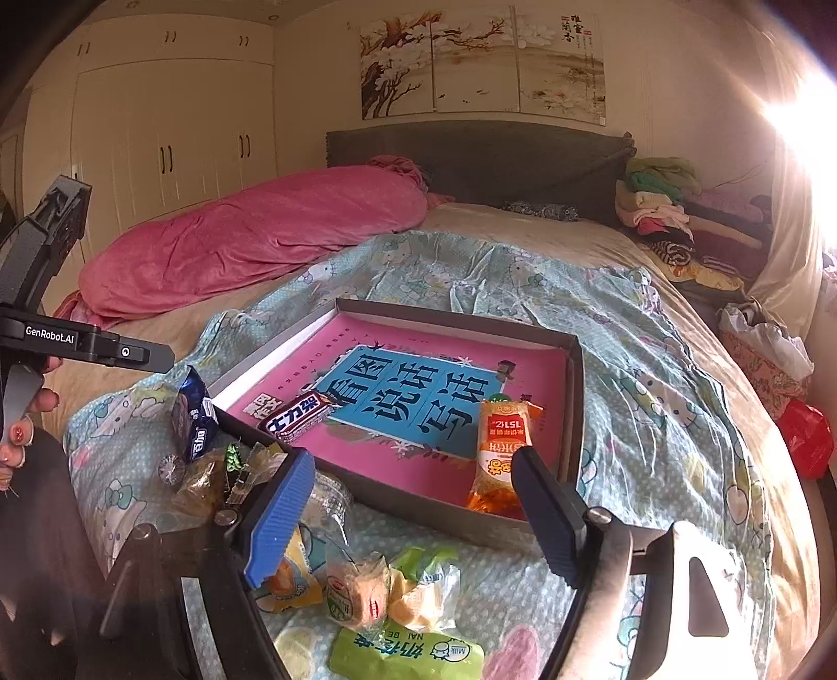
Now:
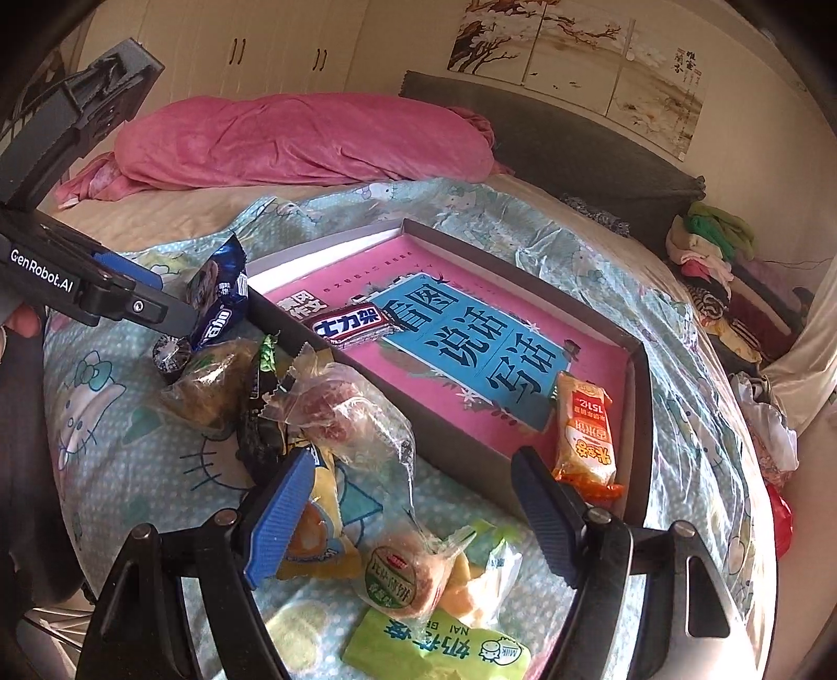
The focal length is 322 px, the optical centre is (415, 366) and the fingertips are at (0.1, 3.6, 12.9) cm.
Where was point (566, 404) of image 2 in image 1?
[482, 430]
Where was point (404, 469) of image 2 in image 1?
[337, 522]
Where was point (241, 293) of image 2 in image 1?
[208, 414]
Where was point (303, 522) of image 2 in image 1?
[279, 568]
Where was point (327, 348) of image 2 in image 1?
[275, 442]
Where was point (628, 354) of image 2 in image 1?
[566, 352]
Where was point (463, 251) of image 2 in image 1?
[393, 311]
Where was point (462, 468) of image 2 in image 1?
[402, 508]
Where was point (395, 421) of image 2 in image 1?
[321, 487]
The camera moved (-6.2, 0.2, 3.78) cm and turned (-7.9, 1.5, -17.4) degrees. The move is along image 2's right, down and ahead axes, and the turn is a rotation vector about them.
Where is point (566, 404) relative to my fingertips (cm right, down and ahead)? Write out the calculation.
Same point in image 1: (482, 430)
Lens distortion: too large to triangulate
Estimated depth ≈ 17.7 cm
Right of the camera ≈ 9.1 cm
Down from the camera ≈ 2.3 cm
Offset = (right, down, depth) - fingertips = (9.1, 2.3, 17.7) - (0.1, 3.6, 12.9) = (9.0, -1.3, 4.8) cm
Between the fingers? no
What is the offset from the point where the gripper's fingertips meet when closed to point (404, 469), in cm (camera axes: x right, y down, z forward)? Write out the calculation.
Same point in image 1: (337, 522)
Lens distortion: too large to triangulate
Estimated depth ≈ 12.1 cm
Right of the camera = (x - centre x) × depth / focal length = (404 - 415) × 12.1 / 322 = -0.4 cm
Down from the camera = (y - centre y) × depth / focal length = (469 - 366) × 12.1 / 322 = 3.9 cm
Offset = (right, down, depth) - fingertips = (-0.4, 3.9, 12.1) - (0.1, 3.6, 12.9) = (-0.5, 0.3, -0.8) cm
Between the fingers? yes
